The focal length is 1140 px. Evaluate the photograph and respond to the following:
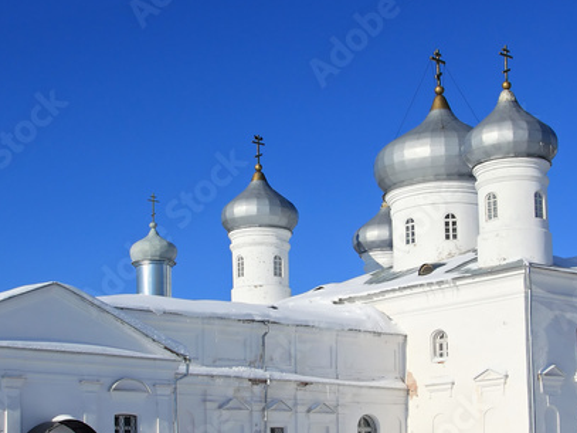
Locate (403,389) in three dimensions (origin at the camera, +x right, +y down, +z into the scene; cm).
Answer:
(303, 456, 2996)

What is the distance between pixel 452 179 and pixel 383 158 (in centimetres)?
235

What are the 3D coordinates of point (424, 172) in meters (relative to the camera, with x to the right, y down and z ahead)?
(3.99, -1.28, 33.37)

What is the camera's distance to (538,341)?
89.8 feet

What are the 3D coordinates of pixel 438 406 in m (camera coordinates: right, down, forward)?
(3.86, 4.88, 29.18)

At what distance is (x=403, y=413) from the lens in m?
30.0

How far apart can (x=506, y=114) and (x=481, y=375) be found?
6.75 meters

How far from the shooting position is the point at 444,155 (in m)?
33.1

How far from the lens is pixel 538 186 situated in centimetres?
2896

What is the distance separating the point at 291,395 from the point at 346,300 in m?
4.98

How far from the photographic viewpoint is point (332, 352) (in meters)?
29.2

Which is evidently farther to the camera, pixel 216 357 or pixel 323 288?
pixel 323 288

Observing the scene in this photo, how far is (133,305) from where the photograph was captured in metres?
26.5

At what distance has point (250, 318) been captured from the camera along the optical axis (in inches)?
1103

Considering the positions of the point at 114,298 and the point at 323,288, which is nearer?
the point at 114,298

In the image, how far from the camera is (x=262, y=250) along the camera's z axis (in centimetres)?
3618

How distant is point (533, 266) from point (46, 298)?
1179 centimetres

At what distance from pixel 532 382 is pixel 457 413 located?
2600 millimetres

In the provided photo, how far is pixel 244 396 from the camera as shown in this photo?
26.7m

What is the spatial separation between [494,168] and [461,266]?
9.67 ft
